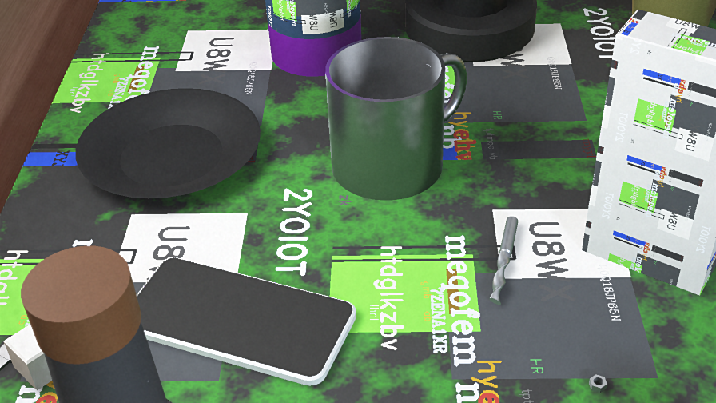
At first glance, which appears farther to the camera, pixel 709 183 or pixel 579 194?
pixel 579 194

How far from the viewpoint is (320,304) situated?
661 millimetres

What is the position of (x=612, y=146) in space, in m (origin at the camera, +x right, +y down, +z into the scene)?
(0.169, -0.036, 0.636)

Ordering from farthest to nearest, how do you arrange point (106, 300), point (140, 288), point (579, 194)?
point (579, 194) > point (140, 288) > point (106, 300)

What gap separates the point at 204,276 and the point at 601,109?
1.253ft

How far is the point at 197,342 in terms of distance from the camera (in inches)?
25.11

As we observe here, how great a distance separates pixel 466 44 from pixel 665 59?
12.95 inches

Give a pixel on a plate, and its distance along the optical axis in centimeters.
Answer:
[167,143], 81.7 centimeters

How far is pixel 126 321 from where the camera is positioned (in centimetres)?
26.8

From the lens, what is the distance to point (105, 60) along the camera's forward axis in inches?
36.65

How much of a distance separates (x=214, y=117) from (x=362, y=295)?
0.245 m

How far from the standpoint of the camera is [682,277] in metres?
0.665

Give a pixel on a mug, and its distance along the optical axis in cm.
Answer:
[389, 129], 71.2 cm

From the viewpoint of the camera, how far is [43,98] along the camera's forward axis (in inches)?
40.86

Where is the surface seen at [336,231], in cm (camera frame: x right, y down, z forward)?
(-1.7, 2.3, 73.0)

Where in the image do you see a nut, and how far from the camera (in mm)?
(598, 380), 610 mm

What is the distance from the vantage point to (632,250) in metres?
0.676

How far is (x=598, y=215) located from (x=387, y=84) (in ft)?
0.702

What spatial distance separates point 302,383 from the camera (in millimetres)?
616

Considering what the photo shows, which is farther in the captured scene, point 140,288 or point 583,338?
point 140,288
